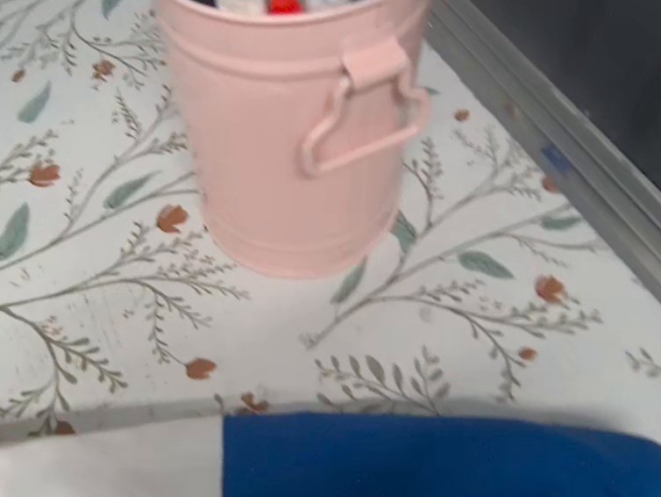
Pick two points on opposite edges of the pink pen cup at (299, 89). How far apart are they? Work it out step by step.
True span ≈ 8.6 cm
Edge pixels: (172, 77), (429, 102)
Apparent span = √((429 - 172)² + (102 - 77)²) = 258 px
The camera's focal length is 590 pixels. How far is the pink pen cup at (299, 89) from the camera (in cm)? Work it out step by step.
Distance = focal length × true span / apparent span = 590 × 8.6 / 258 = 19.7 cm
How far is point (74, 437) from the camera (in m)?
0.213
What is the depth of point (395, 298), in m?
0.248
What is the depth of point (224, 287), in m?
0.258
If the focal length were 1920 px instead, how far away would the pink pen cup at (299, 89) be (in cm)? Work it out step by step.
Distance = focal length × true span / apparent span = 1920 × 8.6 / 258 = 64.0 cm
